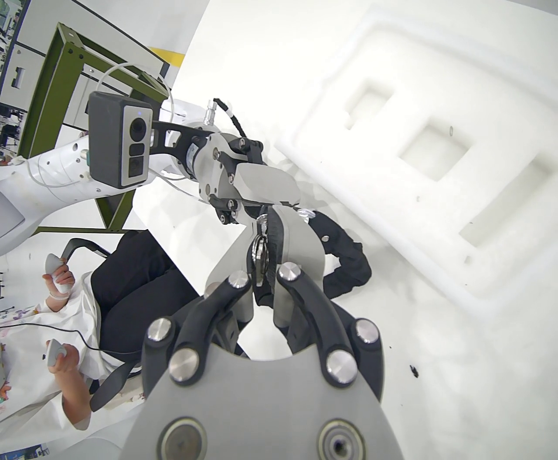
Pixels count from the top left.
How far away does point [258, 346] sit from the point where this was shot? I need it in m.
0.353 m
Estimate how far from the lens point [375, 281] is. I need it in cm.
26.2 cm
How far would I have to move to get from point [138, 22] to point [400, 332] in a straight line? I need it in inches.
114.5 in
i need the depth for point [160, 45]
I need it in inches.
61.3 in
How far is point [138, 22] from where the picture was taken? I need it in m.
1.807 m
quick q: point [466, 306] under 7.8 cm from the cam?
No
